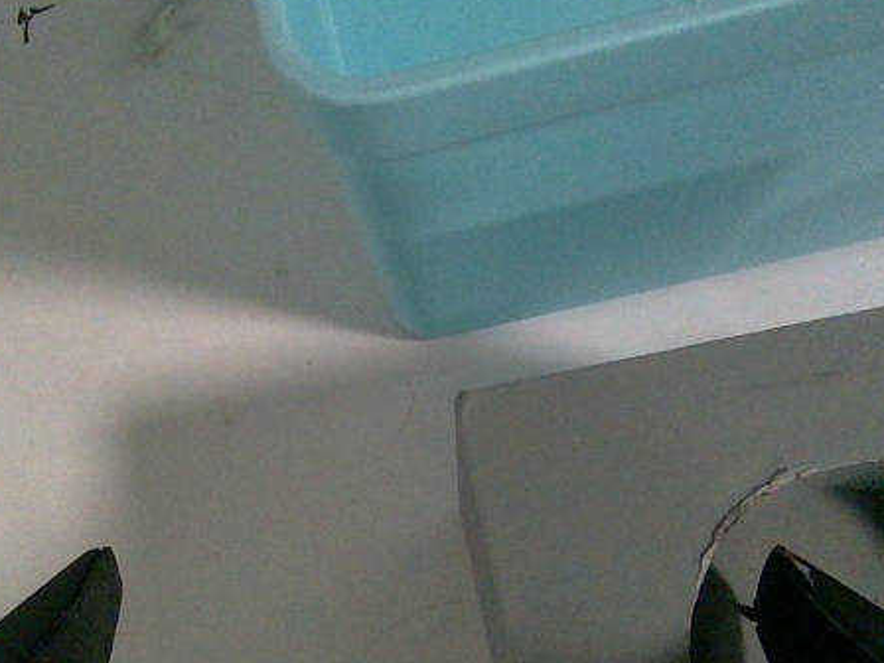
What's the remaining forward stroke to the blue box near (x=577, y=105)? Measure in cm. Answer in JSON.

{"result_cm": 3.4}

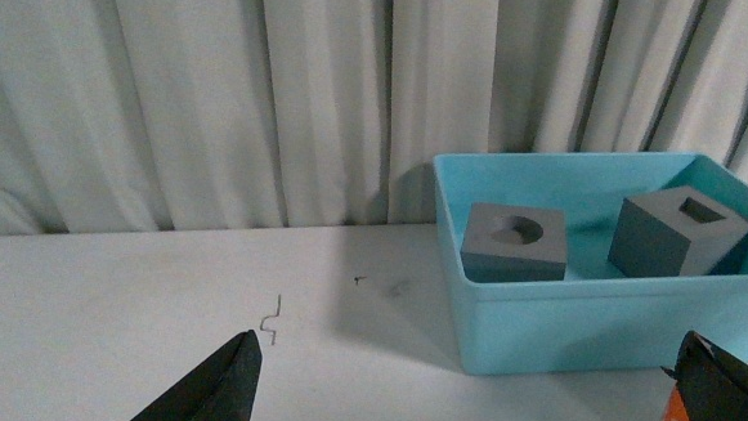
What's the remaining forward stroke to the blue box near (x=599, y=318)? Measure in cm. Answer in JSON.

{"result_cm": 23.3}

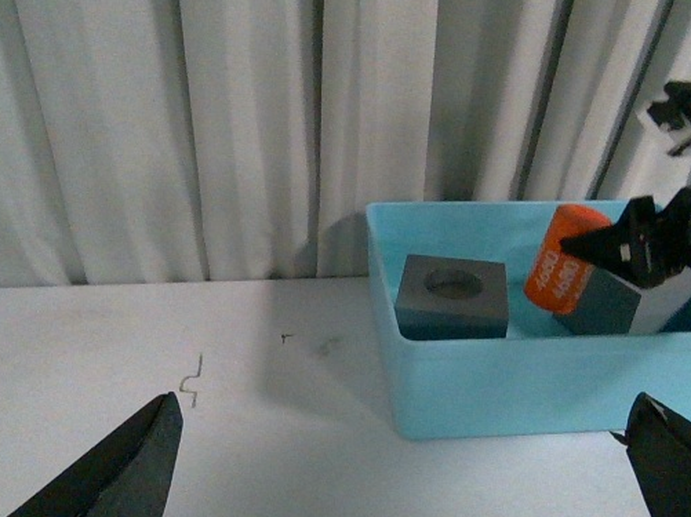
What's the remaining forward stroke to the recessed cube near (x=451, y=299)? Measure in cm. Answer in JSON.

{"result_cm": 31.0}

